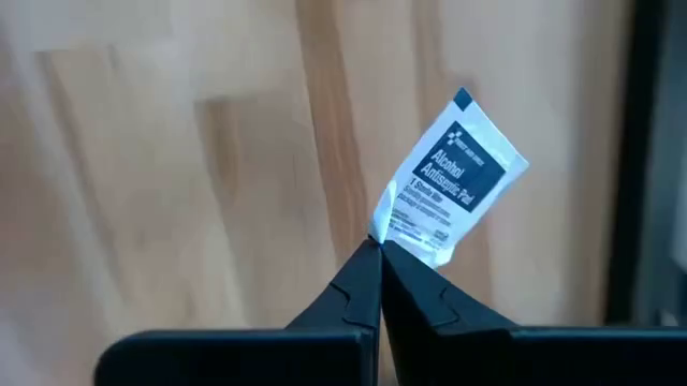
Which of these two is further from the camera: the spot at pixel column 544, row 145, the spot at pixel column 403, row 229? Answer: The spot at pixel column 544, row 145.
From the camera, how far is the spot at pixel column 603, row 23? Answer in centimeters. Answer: Approx. 15.2 cm.
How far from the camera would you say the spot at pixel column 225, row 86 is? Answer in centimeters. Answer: Approx. 13.2 cm.
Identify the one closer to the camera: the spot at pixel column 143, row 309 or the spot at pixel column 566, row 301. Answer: The spot at pixel column 143, row 309.
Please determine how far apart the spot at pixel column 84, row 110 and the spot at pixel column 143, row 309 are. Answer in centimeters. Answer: Approx. 8.4 cm.
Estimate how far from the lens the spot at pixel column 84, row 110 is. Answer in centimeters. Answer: Approx. 12.6 cm.
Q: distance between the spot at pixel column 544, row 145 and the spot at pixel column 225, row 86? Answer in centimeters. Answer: Approx. 14.2 cm.
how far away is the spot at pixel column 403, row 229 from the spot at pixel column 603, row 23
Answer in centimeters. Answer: Approx. 13.4 cm.
